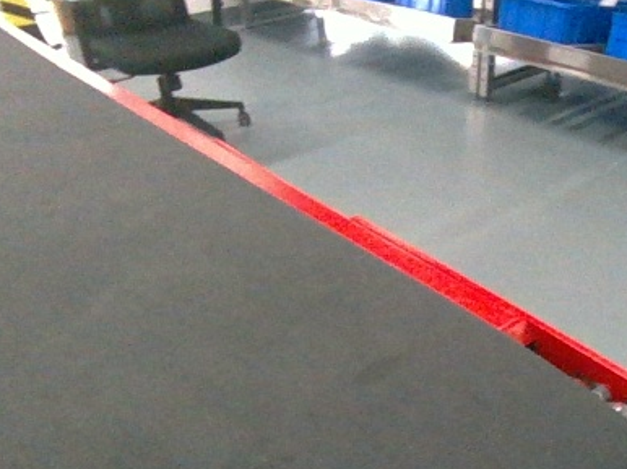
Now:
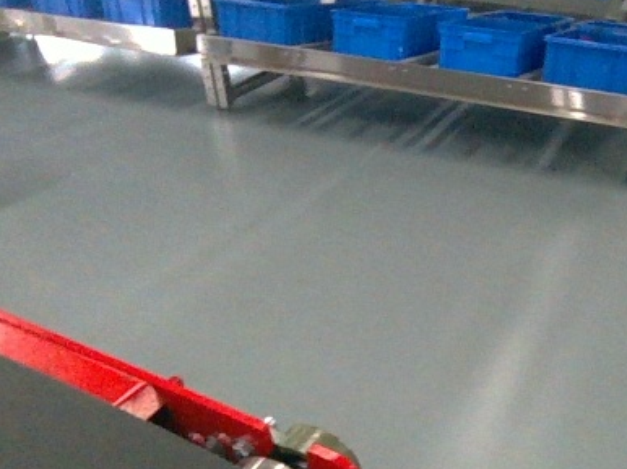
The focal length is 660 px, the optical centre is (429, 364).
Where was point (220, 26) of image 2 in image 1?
[499, 19]
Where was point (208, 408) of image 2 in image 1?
[578, 351]
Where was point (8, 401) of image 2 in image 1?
[411, 308]
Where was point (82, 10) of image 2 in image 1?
out of view
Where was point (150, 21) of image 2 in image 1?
[435, 9]
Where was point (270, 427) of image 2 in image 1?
out of view
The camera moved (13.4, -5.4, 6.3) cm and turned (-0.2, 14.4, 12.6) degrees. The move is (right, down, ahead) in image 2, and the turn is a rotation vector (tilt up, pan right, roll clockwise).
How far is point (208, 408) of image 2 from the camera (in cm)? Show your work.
In image 1: (578, 351)
Lens distortion: small
With the camera's turn undone = (578, 351) rotated by (0.2, -14.4, -12.6) degrees = (404, 336)
Shift in x = 404 - 208 = 196 px
Pixels from centre = 404 - 429 = -25 px
Depth = (focal length * move right - pixels from centre * move ahead) / shift = (660 * 13.4 - (-25) * 6.3) / 196 = (8844 - (-157.5)) / 196 = 9001.5 / 196 = 45.9 cm
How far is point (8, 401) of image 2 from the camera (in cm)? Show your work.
In image 1: (411, 308)
Lens distortion: small
With the camera's turn undone = (411, 308) rotated by (0.2, -14.4, -12.6) degrees = (229, 328)
Shift in x = 229 - 8 = 221 px
Pixels from centre = 229 - 429 = -200 px
Depth = (focal length * move right - pixels from centre * move ahead) / shift = (660 * 13.4 - (-200) * 6.3) / 221 = (8844 - (-1260)) / 221 = 10104 / 221 = 45.7 cm
